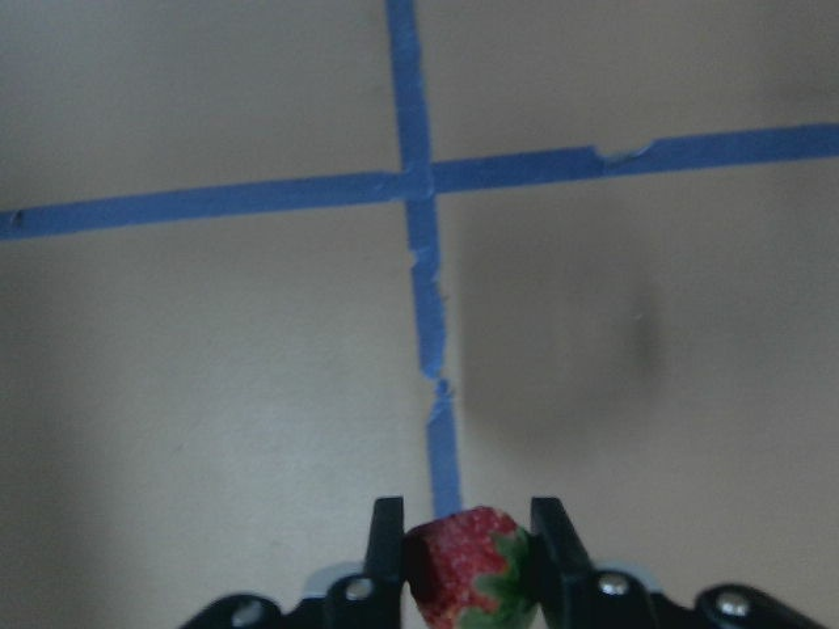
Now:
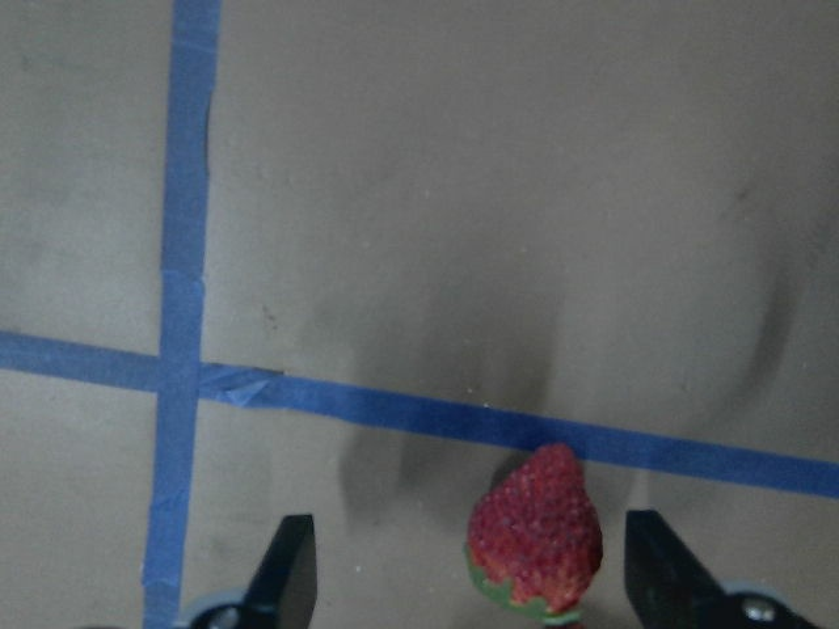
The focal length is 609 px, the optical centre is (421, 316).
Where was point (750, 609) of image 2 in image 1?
on the gripper
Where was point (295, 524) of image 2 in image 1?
on the gripper
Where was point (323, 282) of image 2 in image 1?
out of view
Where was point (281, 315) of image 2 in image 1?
out of view
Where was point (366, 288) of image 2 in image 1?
out of view
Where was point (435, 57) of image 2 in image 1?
out of view
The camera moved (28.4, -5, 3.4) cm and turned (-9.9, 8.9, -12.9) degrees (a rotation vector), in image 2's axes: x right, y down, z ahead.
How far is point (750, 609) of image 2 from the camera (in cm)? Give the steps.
Same point in image 1: it moves with the camera, so can't triangulate
Depth ≈ 10.3 cm
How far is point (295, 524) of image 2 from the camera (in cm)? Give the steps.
Same point in image 1: it moves with the camera, so can't triangulate
Depth ≈ 14.3 cm
